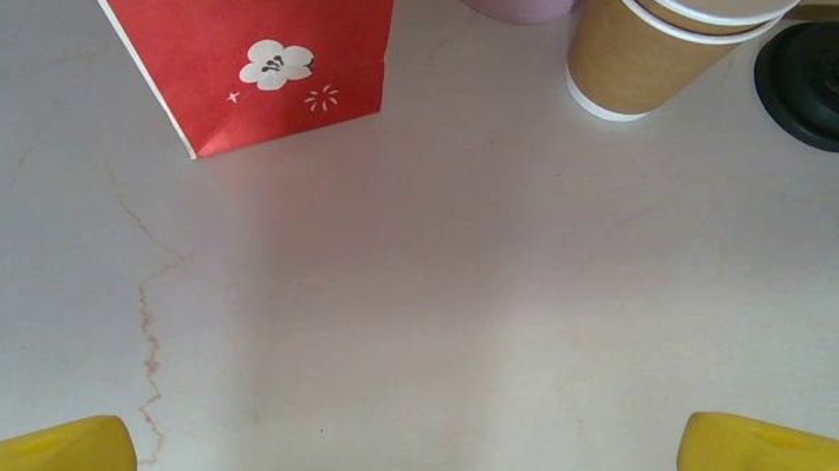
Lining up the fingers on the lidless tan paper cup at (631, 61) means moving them 4.4 in to the right and 1.4 in up.
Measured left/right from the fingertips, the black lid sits 9.4 in to the right.
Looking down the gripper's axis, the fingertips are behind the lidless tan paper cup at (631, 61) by 8.3 in.
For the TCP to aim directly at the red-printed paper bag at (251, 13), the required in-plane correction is 2.4 in to the left and 2.4 in up.
